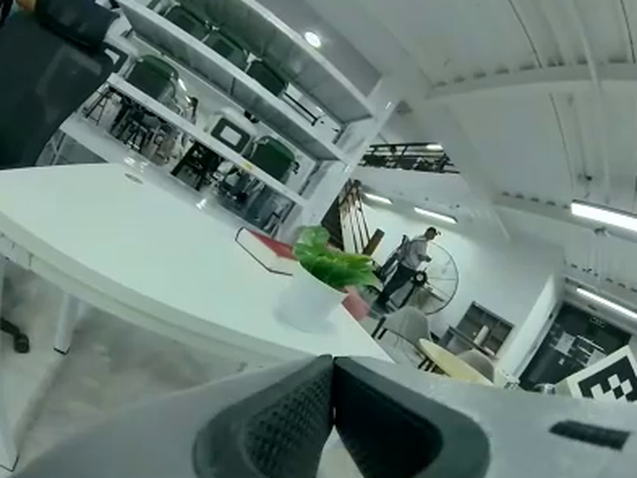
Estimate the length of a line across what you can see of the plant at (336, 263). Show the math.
Physical span ≈ 15.9 cm
Endpoints: (296, 238), (370, 285)
Span in the image = √((370 − 296)² + (285 − 238)²) = 88 px
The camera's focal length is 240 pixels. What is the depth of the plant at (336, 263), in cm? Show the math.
Distance from the camera = focal length × physical span / span in the image = 240 × 15.9 / 88 = 43.4 cm
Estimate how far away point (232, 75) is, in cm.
118.2
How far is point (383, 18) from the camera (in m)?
1.772
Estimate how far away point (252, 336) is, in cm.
30.2
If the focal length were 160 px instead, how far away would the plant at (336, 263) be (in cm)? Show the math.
Distance from the camera = focal length × physical span / span in the image = 160 × 15.9 / 88 = 28.9 cm
